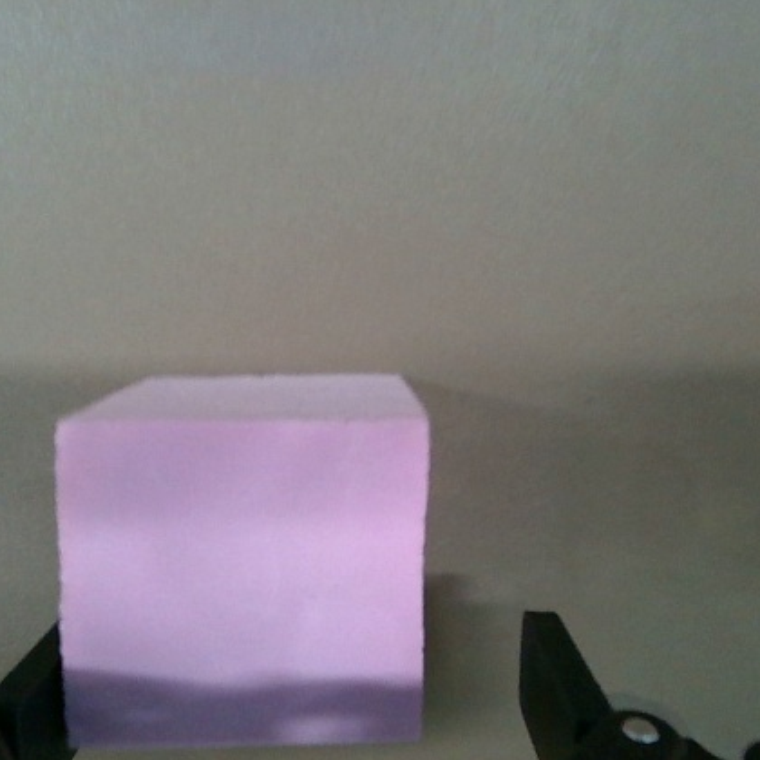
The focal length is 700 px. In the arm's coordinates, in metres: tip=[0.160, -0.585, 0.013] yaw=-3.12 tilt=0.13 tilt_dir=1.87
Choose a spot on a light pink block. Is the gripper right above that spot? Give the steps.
Light pink block: pixel (245, 554)
Where the gripper would land: (318, 604)
Offset right in the picture ≈ -0.010 m
Offset up in the picture ≈ 0.042 m
Picture right, in the arm's axes = (cos(yaw), sin(yaw)) = (cos(-3.12), sin(-3.12)) = (-1.000, -0.022)
Picture up, in the arm's axes = (-sin(yaw), cos(yaw)) = (0.022, -1.000)
Move = offset right · picture right + offset up · picture up = -0.010 · (-1.000, -0.022) + 0.042 · (0.022, -1.000) = (0.011, -0.042) m
New position = tip + move = (0.160, -0.585) + (0.011, -0.042) = (0.171, -0.627) m
Distance to move = √(0.011² + (-0.042)²) = 0.043 m
Lined up (within 0.02 m)? 0.043 ≥ 0.02, so no
